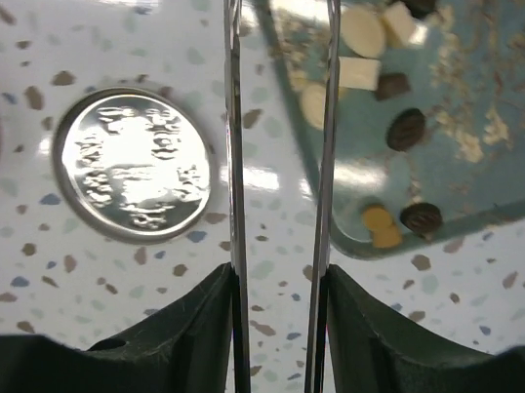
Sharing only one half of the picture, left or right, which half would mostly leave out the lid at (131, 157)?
Right
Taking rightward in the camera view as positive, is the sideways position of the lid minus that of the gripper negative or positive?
Negative
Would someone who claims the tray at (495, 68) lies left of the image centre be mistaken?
Yes
